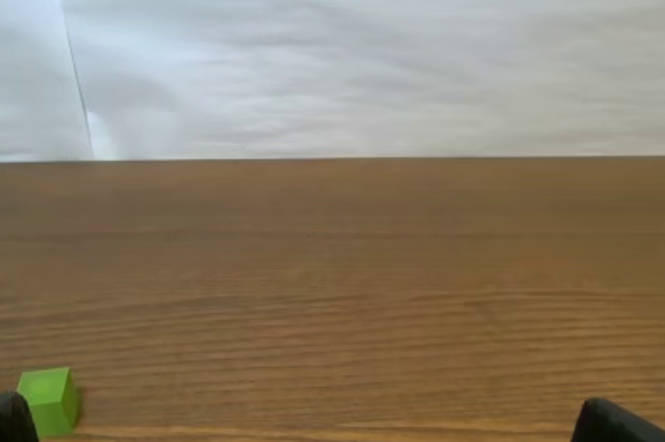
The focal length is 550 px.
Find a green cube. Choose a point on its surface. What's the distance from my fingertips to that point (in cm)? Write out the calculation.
Where the fingertips would meet: at (306, 421), depth ~ 9.8 cm
Green cube: at (49, 402), depth ~ 29.2 cm
Forward = object depth - fingertip depth = 29.2 - 9.8 = 19.4 cm
Right of the fingertips ~ -13.7 cm
Down from the fingertips ~ 4.8 cm
Total distance = sqrt(forward**2 + right**2 + down**2) = sqrt(19.4**2 + (-13.7)**2 + 4.8**2) = 24.2 cm
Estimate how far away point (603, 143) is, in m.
0.620
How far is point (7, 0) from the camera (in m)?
0.534
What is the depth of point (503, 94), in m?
0.589
